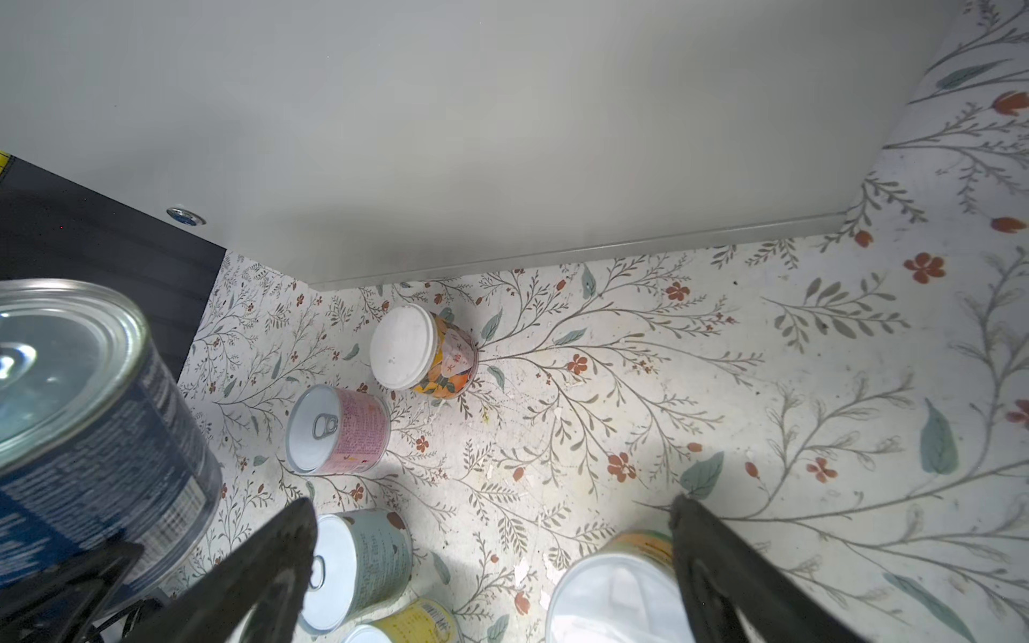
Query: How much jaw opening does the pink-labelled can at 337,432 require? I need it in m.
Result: 0.093 metres
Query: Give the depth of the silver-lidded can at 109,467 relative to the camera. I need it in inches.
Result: 5.1 inches
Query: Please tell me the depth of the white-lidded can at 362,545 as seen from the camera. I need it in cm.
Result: 27.4 centimetres
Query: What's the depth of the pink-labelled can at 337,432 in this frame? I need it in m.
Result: 0.313 metres
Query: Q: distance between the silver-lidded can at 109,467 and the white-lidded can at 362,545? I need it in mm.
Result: 187 millimetres
